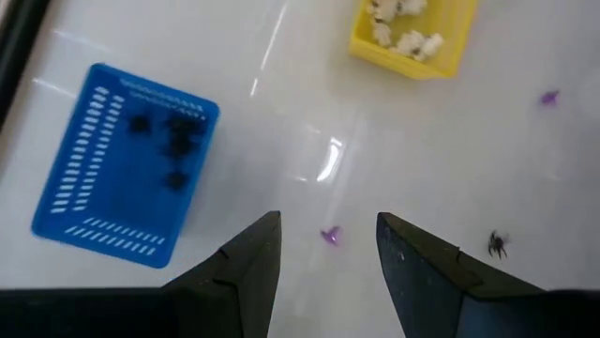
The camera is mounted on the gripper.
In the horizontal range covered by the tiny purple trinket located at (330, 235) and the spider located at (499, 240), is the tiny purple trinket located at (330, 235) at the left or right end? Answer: Left
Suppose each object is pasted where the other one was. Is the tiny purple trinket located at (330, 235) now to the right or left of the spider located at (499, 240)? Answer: Right
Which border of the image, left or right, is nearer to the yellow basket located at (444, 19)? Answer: Right
